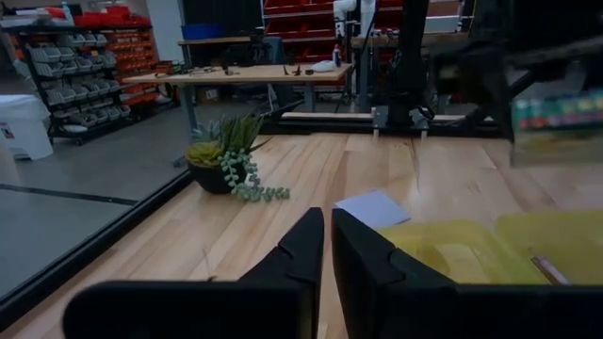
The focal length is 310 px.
Camera-to-surface at (493, 41) range? 0.24m
Let me know how far beyond the surface at (484, 235) the surface at (78, 160) sits along the viewing direction. 2.55m
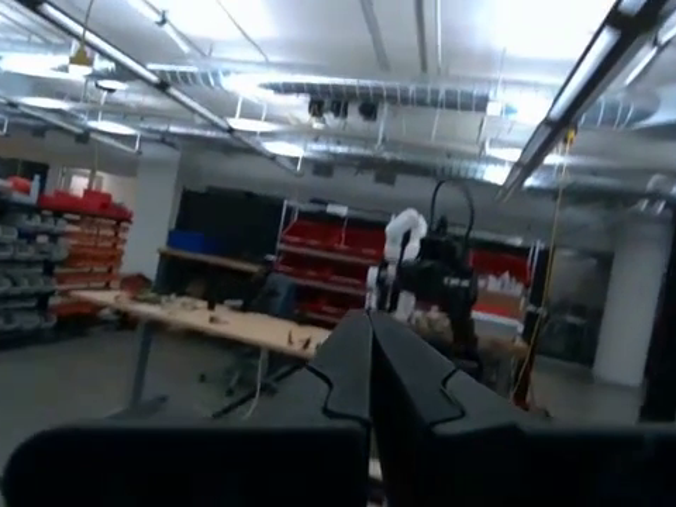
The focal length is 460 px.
Camera-to-surface at (131, 285) range? 3.09m
